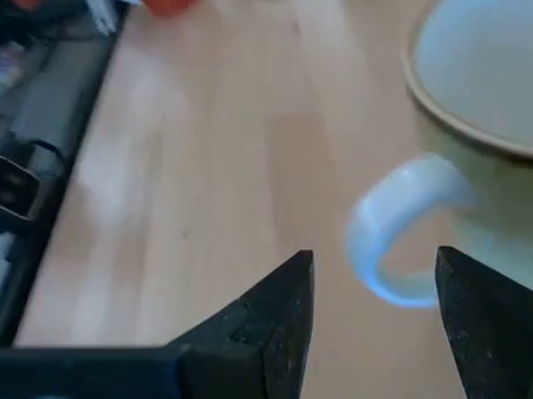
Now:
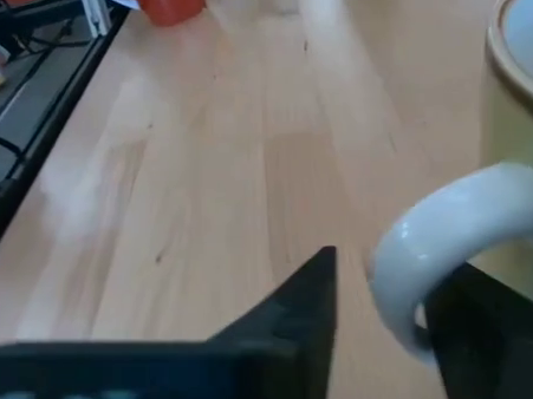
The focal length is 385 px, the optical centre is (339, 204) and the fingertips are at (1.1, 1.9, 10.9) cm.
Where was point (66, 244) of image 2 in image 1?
[108, 230]
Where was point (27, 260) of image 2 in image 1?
[79, 245]
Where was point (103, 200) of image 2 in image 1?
[134, 188]
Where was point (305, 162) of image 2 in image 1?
[301, 142]
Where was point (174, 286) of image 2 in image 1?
[200, 259]
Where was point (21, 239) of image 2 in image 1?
[70, 229]
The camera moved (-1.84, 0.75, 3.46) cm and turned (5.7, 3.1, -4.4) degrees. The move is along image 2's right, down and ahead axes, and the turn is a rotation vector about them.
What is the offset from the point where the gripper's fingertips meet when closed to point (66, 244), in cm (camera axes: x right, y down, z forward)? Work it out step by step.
Same point in image 1: (108, 230)
Lens distortion: small
Corrected for the turn = (108, 230) rotated by (-5.7, -3.1, 4.4) degrees = (73, 251)
Disparity in x = 73 - 66 = 7 px, too small to triangulate
Depth by eye: about 24.2 cm
Right of the camera: about -17.4 cm
Down from the camera: about 2.6 cm
From the fingertips = (right, down, depth) - fingertips = (-17.4, 2.6, 24.2) - (1.1, 1.9, 10.9) = (-18.5, 0.7, 13.3) cm
Between the fingers? no
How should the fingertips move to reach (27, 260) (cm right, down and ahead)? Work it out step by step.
Same point in image 1: (79, 245)
Lens distortion: small
Corrected for the turn = (79, 245) rotated by (-5.7, -3.1, 4.4) degrees = (40, 265)
Disparity in x = 40 - 27 = 13 px
Pixels from centre = 40 - 339 = -299 px
Depth = (focal length * move right - pixels from centre * move ahead) / disparity = (385 * (-1.84) - (-299) * 3.46) / 13 = (-708.4 - (-1034.54)) / 13 = 326.14 / 13 = 25.1 cm
Right of the camera: about -20.6 cm
Down from the camera: about 3.7 cm
From the fingertips = (right, down, depth) - fingertips = (-20.6, 3.7, 25.1) - (1.1, 1.9, 10.9) = (-21.7, 1.8, 14.2) cm
Between the fingers? no
